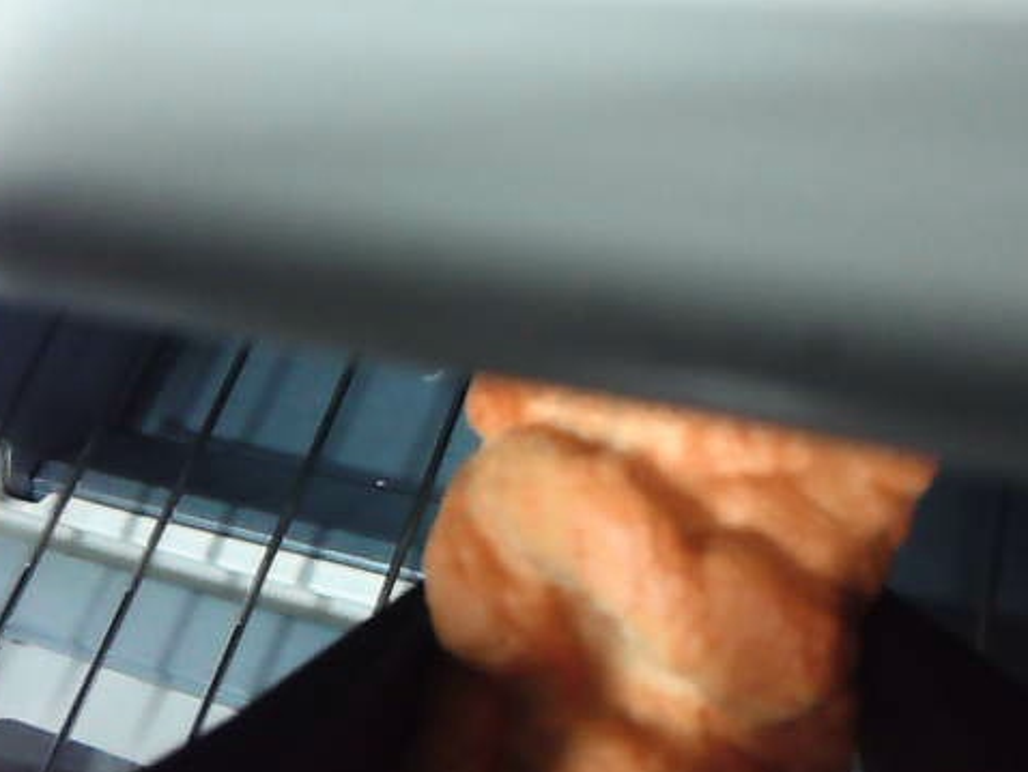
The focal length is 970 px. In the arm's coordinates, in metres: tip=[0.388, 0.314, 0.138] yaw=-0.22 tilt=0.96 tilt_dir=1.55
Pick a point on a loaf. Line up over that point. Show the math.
Loaf: pixel (657, 611)
Where the gripper would land: (648, 603)
Error right in the picture ~ 0.009 m
Error up in the picture ~ -0.011 m
Picture right, in the arm's axes = (cos(yaw), sin(yaw)) = (cos(-0.22), sin(-0.22)) = (0.976, -0.218)
Picture up, in the arm's axes = (-sin(yaw), cos(yaw)) = (0.218, 0.976)
Move = error right * picture right + error up * picture up = 0.009 * (0.976, -0.218) + (-0.011) * (0.218, 0.976) = (0.006, -0.013) m
Target = tip + move = (0.388, 0.314) + (0.006, -0.013) = (0.394, 0.301) m
Length of the move = sqrt(0.006**2 + (-0.013)**2) = 0.014 m
Lined up already (within 0.02 m)? 0.014 < 0.02, so yes
